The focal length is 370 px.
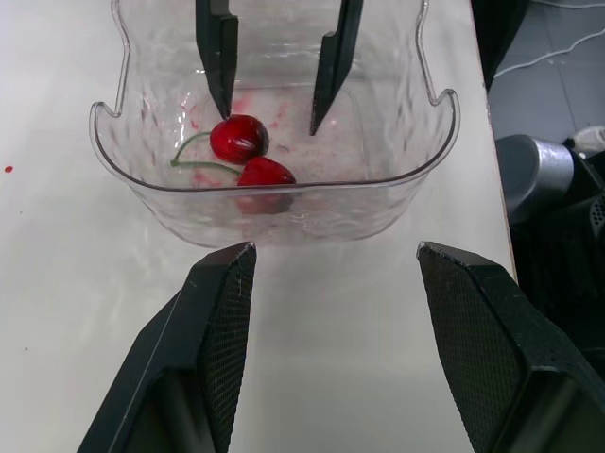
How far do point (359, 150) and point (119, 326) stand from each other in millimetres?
158

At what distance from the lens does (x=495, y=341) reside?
6.2 centimetres

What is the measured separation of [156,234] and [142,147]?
0.183 ft

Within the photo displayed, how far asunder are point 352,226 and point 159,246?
0.101m

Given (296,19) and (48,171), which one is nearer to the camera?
(48,171)

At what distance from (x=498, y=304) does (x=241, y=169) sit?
17.0cm

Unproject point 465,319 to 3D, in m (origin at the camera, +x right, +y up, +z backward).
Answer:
(0.032, -0.018, -0.073)

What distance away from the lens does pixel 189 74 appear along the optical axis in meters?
0.241

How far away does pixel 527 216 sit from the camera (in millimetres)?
361

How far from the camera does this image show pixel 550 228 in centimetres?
31.5

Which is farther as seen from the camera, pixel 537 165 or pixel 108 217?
pixel 537 165

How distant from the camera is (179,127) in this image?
8.80 inches

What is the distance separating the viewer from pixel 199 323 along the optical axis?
6.3 centimetres

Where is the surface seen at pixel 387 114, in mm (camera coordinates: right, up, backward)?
(52, 70, -231)

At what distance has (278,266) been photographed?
18.9 centimetres

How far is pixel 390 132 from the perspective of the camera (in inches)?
8.89

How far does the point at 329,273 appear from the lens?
0.618 ft

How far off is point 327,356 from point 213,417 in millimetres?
112

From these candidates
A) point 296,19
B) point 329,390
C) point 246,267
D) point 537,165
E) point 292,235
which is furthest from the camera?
point 537,165

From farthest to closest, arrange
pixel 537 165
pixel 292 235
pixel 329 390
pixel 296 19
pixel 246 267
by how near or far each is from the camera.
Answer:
pixel 537 165, pixel 296 19, pixel 292 235, pixel 329 390, pixel 246 267

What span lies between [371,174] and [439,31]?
0.443ft

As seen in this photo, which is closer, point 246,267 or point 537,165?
point 246,267

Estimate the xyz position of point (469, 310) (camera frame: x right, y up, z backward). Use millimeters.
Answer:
(32, -16, -71)
